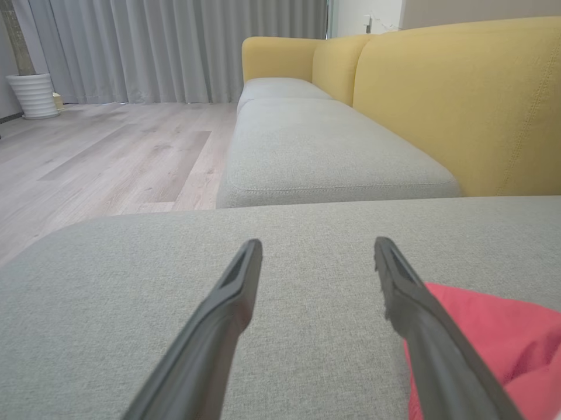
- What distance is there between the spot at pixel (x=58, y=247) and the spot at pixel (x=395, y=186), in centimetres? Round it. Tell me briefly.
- Roughly 58 centimetres in a straight line.
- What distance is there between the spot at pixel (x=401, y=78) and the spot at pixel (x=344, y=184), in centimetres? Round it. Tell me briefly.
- Roughly 64 centimetres in a straight line.
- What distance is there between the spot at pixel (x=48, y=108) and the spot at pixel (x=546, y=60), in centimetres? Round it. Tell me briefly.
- Roughly 357 centimetres in a straight line.
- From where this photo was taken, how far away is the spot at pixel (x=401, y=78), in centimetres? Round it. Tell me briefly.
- Around 98 centimetres.
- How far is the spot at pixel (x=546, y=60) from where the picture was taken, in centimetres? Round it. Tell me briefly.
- Depth: 47 centimetres.
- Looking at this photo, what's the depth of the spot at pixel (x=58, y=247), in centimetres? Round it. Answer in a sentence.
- It's roughly 37 centimetres from the lens.
